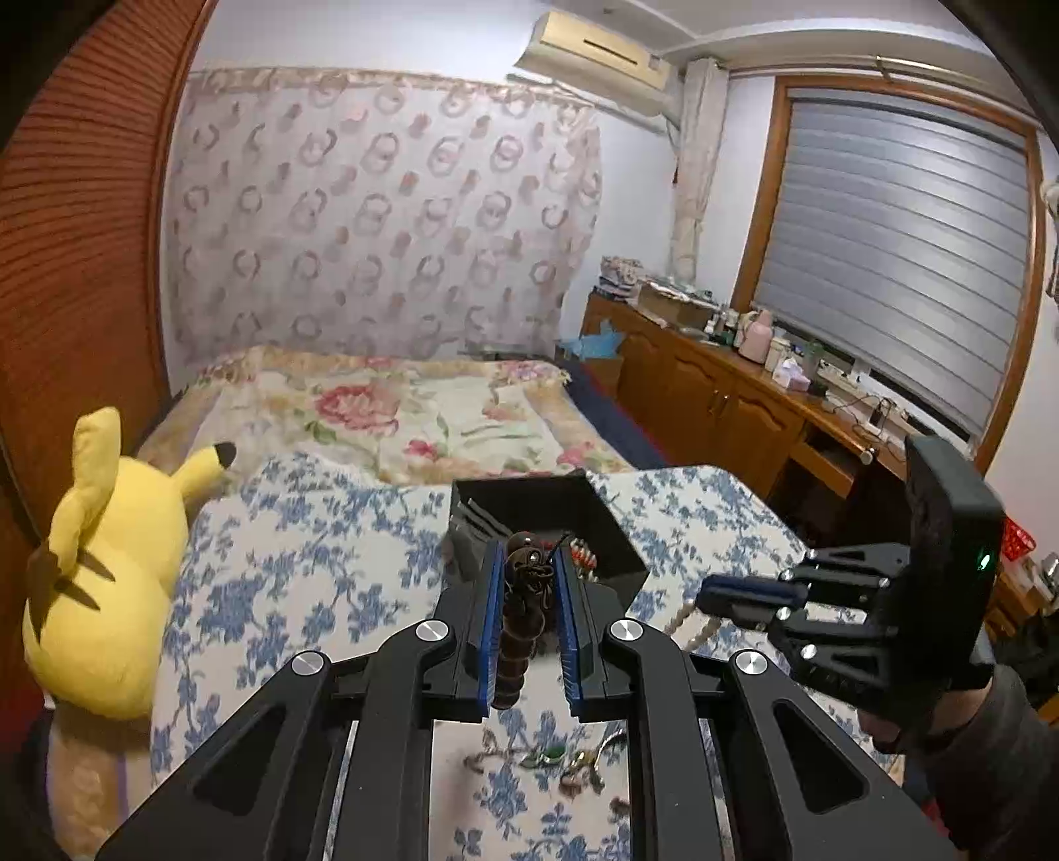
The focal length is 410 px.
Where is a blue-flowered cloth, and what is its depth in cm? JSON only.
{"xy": [318, 557], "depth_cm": 30.6}
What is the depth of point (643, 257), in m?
2.307
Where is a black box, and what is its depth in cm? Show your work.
Location: (549, 506)
Opposite edges: (489, 478), (643, 562)
Apparent span = sqrt((643 - 489)^2 + (562 - 478)^2) = 175 px
True span ≈ 14.9 cm
Depth = focal length * true span / apparent span = 410 * 14.9 / 175 = 34.9 cm
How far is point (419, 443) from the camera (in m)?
1.001
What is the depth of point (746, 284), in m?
1.793
